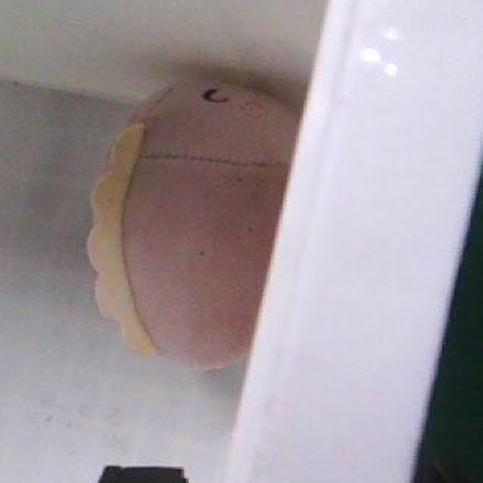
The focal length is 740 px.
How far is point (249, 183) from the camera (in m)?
0.218
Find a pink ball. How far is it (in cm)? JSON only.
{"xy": [186, 201], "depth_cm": 21.8}
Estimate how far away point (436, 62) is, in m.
0.081
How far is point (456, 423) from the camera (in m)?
0.298
